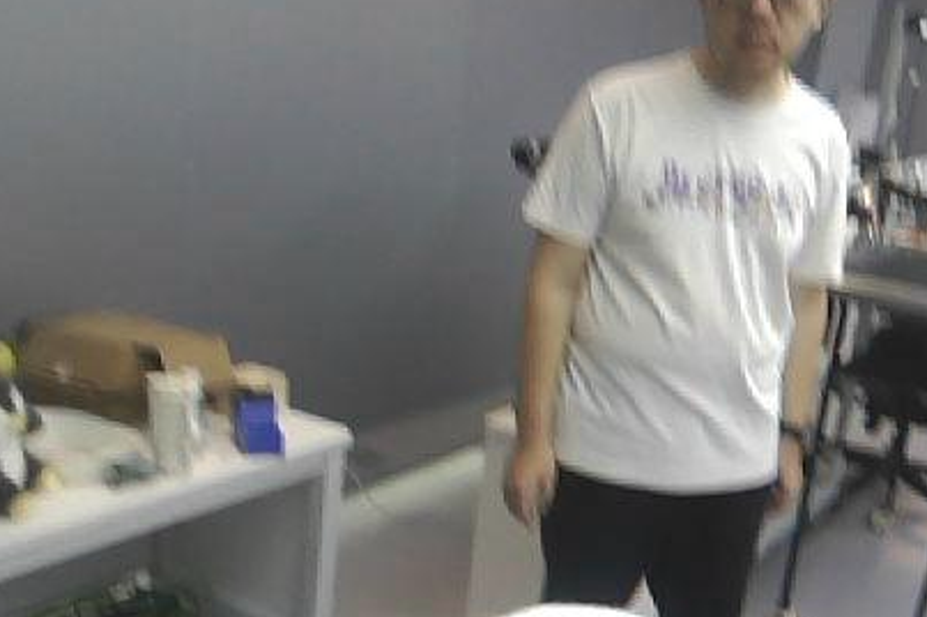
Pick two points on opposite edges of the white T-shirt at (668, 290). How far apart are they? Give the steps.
True size ≈ 50.8 cm
Endpoints: (617, 481), (722, 94)
Size in pixels = sqrt((722 - 617)^2 + (481 - 94)^2) = 401 px
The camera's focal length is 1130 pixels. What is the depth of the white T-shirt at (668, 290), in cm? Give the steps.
Depth = focal length * true size / size in pixels = 1130 * 50.8 / 401 = 143.2 cm
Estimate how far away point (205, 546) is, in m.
2.676
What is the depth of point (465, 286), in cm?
350.3
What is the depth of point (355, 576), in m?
2.967
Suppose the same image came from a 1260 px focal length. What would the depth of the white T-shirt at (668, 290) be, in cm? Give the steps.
Depth = focal length * true size / size in pixels = 1260 * 50.8 / 401 = 159.6 cm
